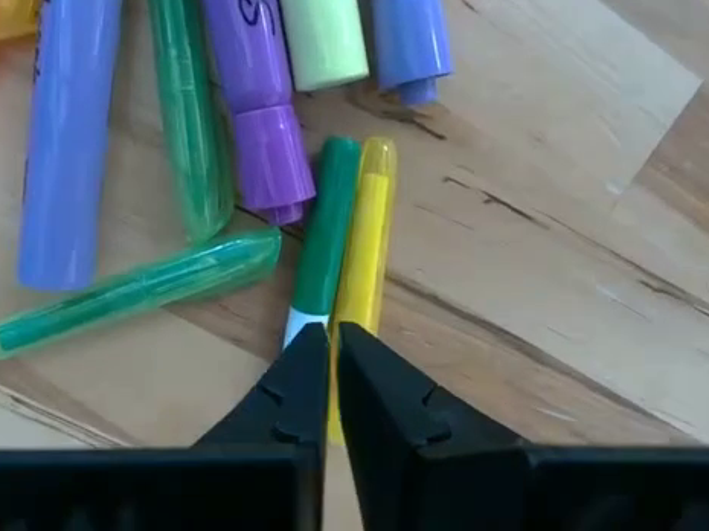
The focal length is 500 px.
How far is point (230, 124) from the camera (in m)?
0.127
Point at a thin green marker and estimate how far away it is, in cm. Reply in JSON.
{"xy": [322, 226], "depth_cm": 13.0}
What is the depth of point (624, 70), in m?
0.136
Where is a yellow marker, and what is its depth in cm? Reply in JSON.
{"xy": [365, 234], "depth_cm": 13.2}
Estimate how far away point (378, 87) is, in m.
0.121
